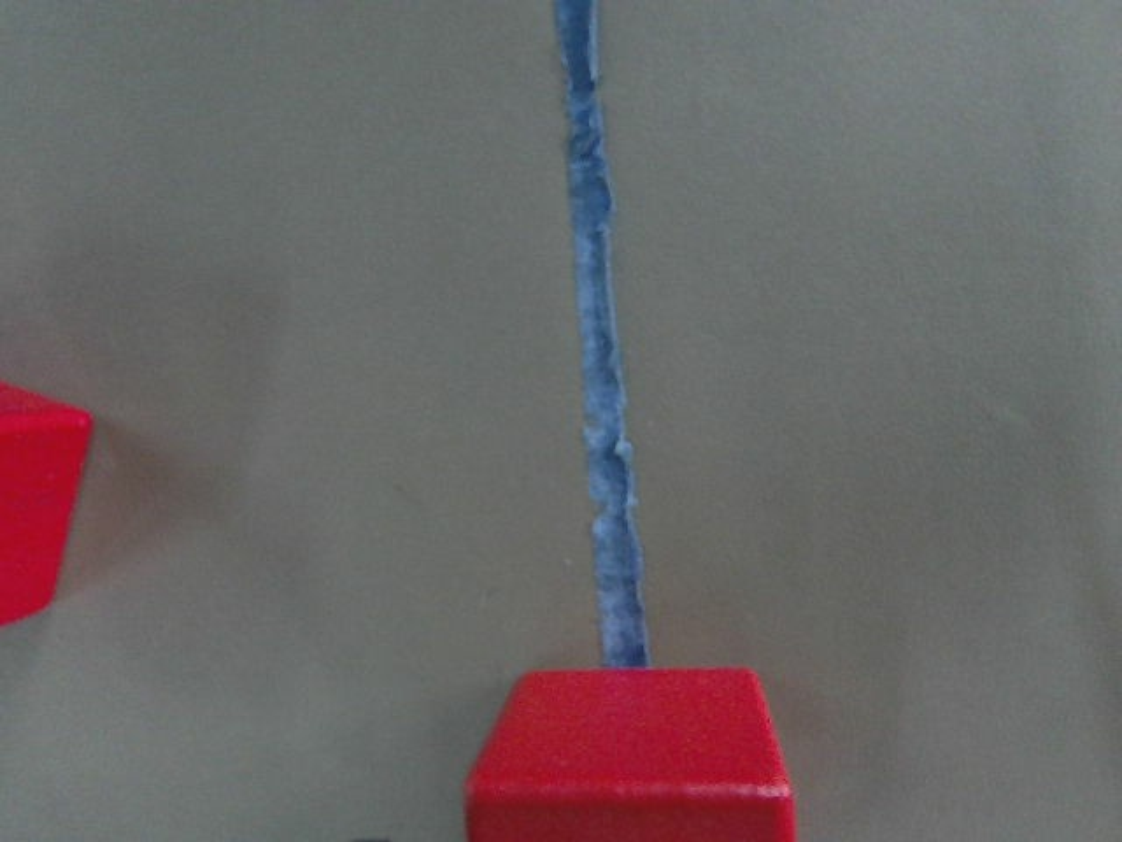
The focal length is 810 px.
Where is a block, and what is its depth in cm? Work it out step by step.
Location: (598, 755)
Edge pixels: (481, 755), (781, 755)
Size in the image = 781 - 481 = 300 px
Physical size ≈ 4.8 cm
Depth = focal length · physical size / size in the image = 810 · 4.8 / 300 = 13.0 cm
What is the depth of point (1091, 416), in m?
0.157
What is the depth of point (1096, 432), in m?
0.157
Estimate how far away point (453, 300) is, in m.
0.173
